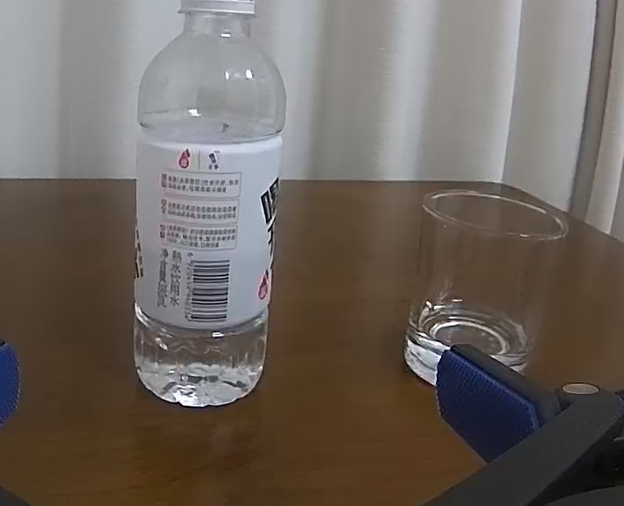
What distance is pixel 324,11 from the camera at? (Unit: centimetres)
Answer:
66.2
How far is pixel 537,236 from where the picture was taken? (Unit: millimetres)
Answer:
279
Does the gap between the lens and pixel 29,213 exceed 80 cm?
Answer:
No.
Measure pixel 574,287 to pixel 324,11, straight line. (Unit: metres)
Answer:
0.394
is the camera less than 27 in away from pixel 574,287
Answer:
Yes.
